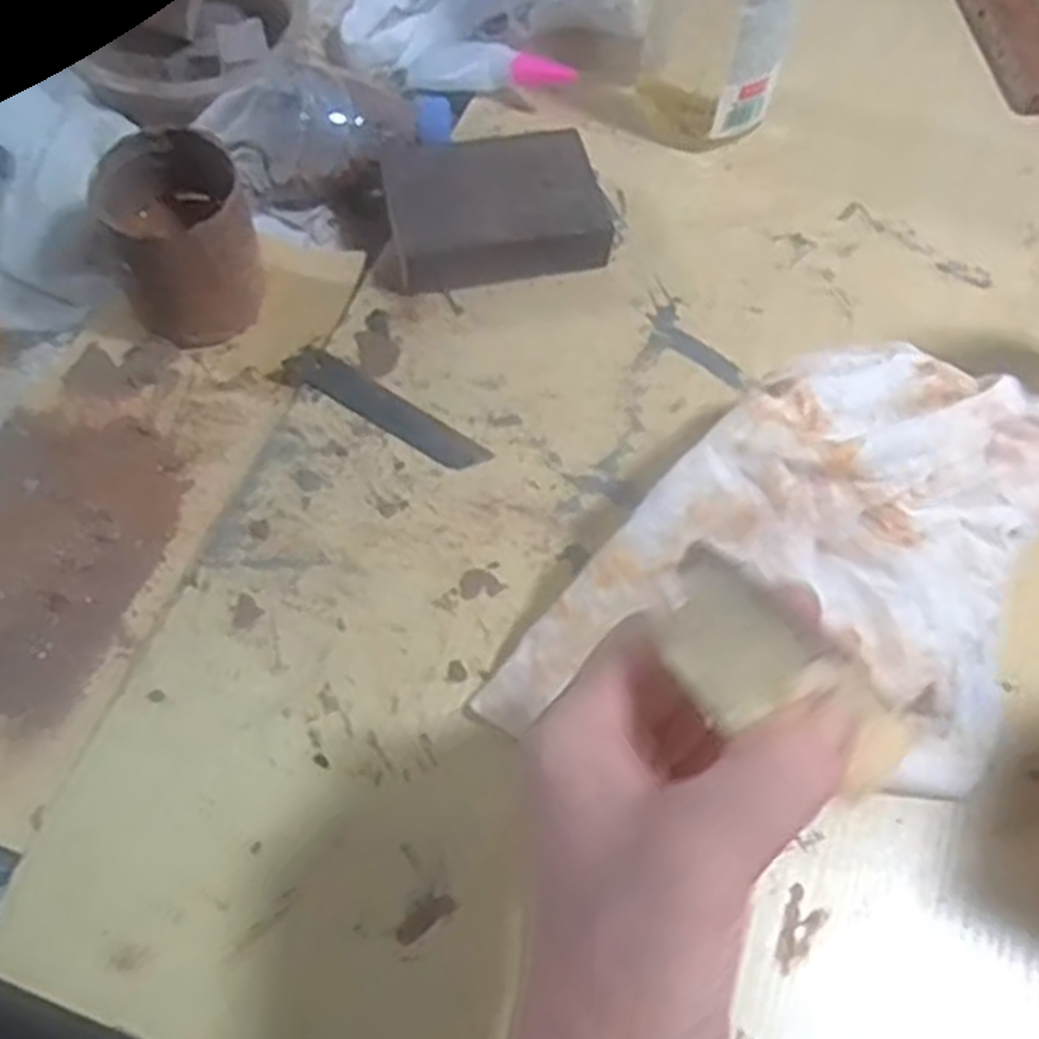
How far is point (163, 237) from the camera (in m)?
0.43
